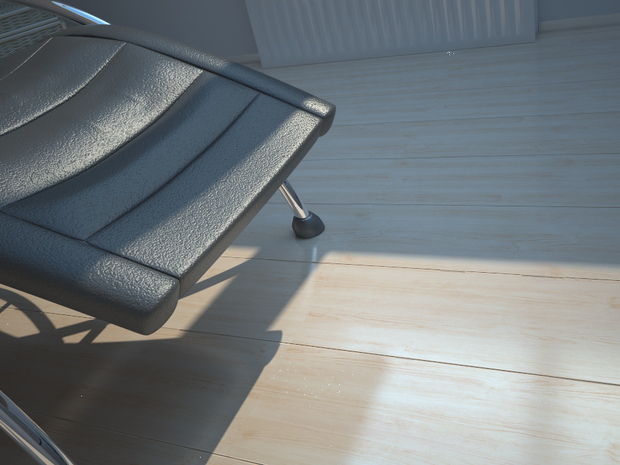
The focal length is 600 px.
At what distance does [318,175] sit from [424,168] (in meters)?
0.30

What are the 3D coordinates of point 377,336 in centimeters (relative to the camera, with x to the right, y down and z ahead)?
(12, 19, 107)

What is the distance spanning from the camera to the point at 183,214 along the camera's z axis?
0.83 m

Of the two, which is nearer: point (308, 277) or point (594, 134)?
point (308, 277)

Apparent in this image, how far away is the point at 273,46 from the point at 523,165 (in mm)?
1551

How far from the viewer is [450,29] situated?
234 centimetres

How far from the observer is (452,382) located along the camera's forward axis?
0.94 meters

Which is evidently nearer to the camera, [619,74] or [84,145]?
[84,145]

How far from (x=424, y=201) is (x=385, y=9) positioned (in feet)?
4.16

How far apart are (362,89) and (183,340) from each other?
1.36 meters

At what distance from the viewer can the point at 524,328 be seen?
101 centimetres

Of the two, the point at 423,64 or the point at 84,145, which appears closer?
the point at 84,145

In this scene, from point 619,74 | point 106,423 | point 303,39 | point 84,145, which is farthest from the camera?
point 303,39

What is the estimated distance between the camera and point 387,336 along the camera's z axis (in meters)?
1.06

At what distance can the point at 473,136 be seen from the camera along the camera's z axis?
5.50ft

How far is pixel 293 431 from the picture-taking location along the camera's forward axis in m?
0.93

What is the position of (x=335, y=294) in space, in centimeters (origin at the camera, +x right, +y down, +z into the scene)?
(5, 13, 120)

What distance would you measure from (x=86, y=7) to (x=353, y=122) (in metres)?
1.93

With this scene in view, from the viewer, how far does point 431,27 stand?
2.36 metres

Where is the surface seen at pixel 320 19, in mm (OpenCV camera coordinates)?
(43, -906, 2524)

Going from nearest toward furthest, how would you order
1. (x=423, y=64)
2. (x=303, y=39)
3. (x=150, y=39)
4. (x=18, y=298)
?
(x=150, y=39) → (x=18, y=298) → (x=423, y=64) → (x=303, y=39)

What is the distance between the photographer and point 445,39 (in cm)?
237

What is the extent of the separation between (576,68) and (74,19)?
59.9 inches
